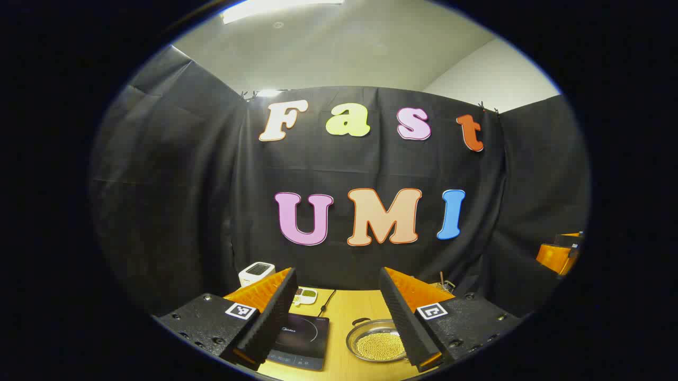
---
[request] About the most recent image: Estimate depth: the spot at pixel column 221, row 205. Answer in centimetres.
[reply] 77.6 cm.
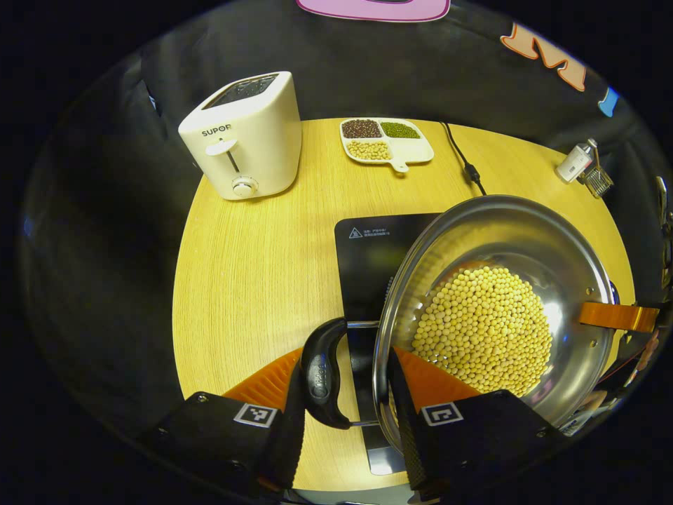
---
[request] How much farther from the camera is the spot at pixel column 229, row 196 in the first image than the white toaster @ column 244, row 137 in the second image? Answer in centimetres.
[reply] 63.8 cm.
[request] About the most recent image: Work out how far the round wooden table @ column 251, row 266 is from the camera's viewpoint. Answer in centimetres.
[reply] 25.0 cm.
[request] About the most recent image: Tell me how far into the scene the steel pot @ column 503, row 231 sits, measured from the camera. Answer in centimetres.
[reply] 16.4 cm.
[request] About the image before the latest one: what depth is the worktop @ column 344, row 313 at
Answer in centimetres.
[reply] 55.1 cm.
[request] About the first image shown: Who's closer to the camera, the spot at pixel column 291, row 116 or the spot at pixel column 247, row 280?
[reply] The spot at pixel column 247, row 280.
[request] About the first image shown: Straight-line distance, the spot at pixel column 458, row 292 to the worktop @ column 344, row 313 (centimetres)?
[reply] 68.2 cm.
